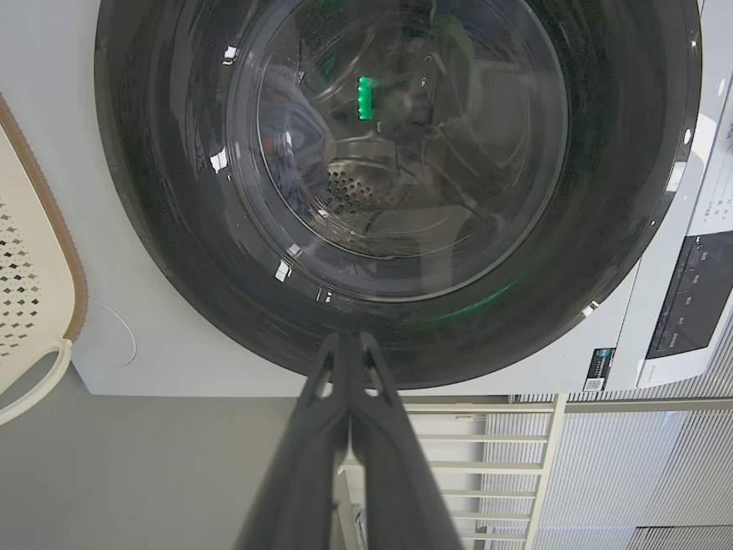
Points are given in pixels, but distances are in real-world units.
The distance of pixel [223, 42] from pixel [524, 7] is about 0.22 m.
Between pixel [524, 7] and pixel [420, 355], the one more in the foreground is pixel [524, 7].
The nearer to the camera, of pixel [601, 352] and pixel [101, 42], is pixel [101, 42].
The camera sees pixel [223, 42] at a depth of 0.30 m.
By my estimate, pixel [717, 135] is 0.31 m from the camera.
